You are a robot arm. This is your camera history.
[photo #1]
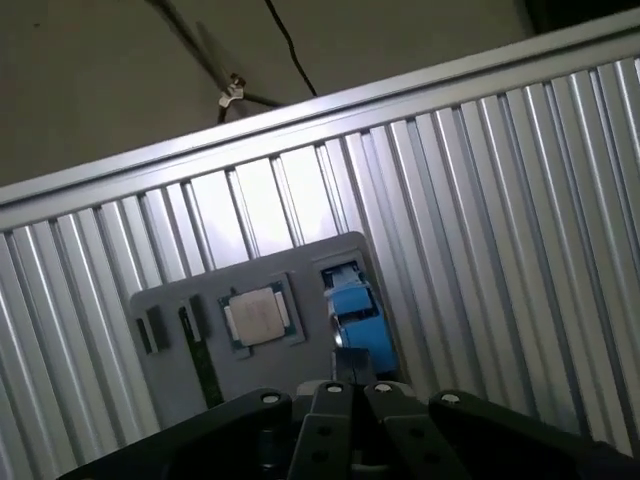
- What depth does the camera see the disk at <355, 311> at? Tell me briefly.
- Estimated at 0.191 metres.
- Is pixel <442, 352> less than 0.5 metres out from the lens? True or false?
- True.
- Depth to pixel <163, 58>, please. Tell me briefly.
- 1.078 metres, roughly.
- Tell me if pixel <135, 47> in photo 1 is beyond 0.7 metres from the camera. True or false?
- True.
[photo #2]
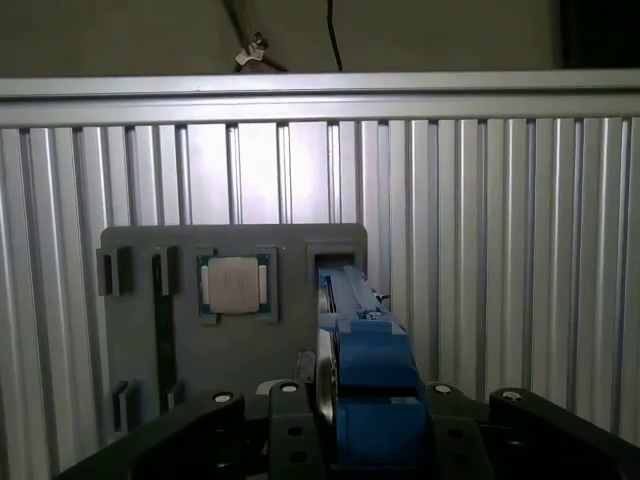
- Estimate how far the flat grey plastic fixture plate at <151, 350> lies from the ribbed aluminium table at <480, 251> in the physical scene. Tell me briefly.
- About 0.272 metres.
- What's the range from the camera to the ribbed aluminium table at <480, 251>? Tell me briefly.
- Estimated at 0.326 metres.
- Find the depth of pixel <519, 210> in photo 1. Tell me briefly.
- 0.335 metres from the camera.
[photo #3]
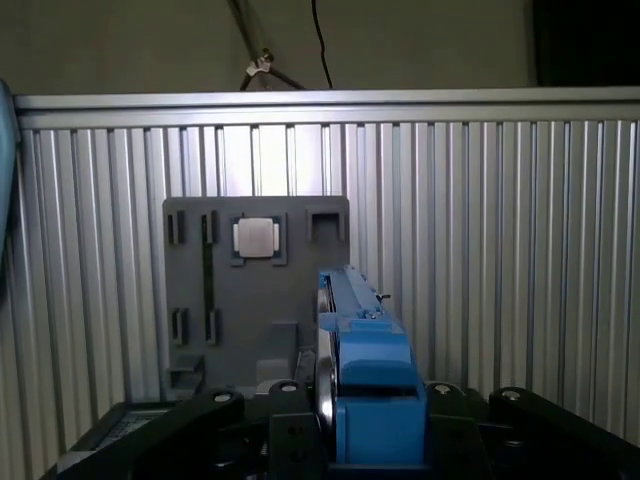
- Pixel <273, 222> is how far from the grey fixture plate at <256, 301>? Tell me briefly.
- About 0.092 metres apart.
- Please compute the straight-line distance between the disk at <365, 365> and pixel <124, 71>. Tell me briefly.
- ~1.304 metres
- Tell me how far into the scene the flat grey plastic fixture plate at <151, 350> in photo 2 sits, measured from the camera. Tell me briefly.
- About 0.297 metres.
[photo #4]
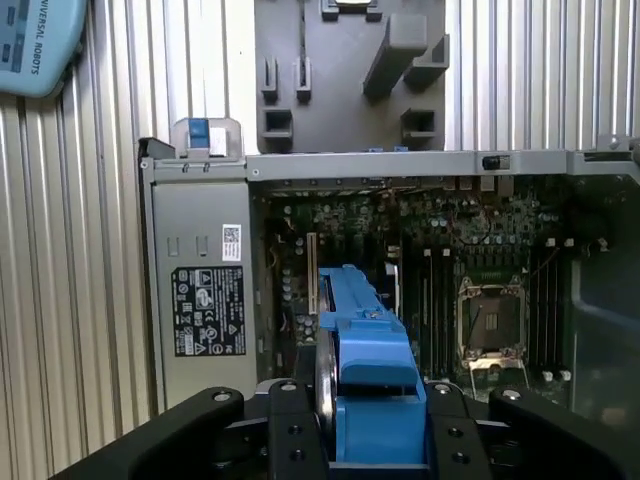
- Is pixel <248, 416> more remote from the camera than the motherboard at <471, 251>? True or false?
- False.
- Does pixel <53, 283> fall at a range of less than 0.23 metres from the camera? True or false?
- False.
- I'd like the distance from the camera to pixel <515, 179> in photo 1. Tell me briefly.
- Roughly 0.333 metres from the viewpoint.
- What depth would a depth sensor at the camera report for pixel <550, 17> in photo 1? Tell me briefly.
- Pixel <550, 17> in photo 1 sits about 0.953 metres away.
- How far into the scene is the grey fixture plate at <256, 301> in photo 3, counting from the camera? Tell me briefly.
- Depth: 0.446 metres.
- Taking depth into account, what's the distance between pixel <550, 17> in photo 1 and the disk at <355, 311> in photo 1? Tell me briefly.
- Estimated: 1.104 metres.
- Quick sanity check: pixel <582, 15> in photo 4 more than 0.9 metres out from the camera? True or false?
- False.
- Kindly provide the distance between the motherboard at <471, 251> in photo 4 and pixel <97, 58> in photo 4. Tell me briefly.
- They're about 0.454 metres apart.
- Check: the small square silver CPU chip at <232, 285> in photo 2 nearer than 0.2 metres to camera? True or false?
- False.
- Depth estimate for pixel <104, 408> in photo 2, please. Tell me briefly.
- Maybe 0.324 metres.
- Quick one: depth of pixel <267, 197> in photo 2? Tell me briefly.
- Roughly 0.312 metres from the viewpoint.
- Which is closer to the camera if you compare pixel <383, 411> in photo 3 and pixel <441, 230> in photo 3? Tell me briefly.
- Closer: pixel <383, 411> in photo 3
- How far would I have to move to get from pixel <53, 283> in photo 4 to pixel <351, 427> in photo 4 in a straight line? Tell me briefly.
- approx 0.455 metres
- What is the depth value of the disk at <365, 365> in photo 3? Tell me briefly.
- 0.105 metres or so.
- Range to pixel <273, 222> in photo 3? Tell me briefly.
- It's roughly 0.429 metres from the lens.
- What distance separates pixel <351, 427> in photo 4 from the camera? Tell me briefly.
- The camera is 0.100 metres from pixel <351, 427> in photo 4.
